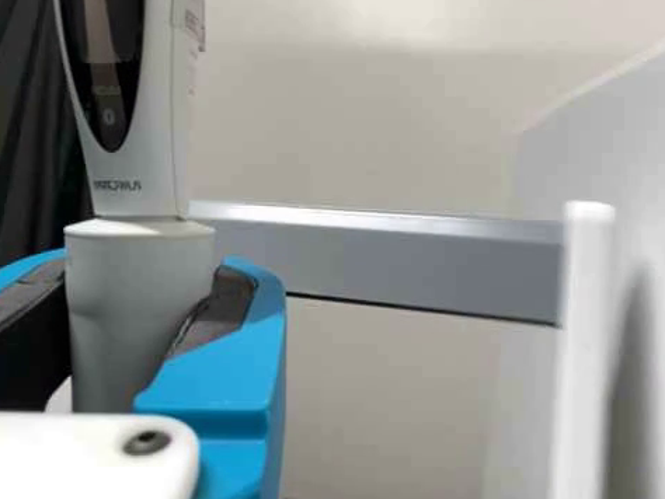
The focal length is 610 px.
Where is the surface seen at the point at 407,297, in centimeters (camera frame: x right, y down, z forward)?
(3.8, 2.4, 30.7)

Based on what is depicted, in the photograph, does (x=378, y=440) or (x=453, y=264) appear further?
(x=378, y=440)

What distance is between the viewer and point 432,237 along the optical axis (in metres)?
0.31

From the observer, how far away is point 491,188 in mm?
935

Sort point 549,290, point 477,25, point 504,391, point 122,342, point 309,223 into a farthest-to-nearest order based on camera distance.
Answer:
point 477,25 > point 504,391 > point 309,223 > point 549,290 > point 122,342

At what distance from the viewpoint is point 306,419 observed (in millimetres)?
1019

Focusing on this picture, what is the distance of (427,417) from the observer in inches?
37.28

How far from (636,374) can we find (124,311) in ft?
0.89

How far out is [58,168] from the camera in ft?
3.66

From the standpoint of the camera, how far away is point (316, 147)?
1.03 metres

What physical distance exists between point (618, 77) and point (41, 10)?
96.1 cm

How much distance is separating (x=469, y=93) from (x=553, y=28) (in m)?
0.15

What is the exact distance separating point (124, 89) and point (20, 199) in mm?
1073

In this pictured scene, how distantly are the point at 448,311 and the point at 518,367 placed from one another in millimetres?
220

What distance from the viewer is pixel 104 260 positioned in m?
0.11

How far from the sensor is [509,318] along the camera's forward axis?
0.29m

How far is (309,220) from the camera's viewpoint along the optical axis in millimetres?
337

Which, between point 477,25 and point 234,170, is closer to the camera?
point 477,25

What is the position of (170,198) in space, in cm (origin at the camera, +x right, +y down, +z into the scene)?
(-3.0, -1.0, 11.4)

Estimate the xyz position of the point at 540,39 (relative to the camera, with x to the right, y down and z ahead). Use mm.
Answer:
(313, -317, 908)

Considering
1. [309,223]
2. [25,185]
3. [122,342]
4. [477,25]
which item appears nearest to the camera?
[122,342]

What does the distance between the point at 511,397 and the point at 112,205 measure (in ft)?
1.49

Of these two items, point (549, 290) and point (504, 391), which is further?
point (504, 391)
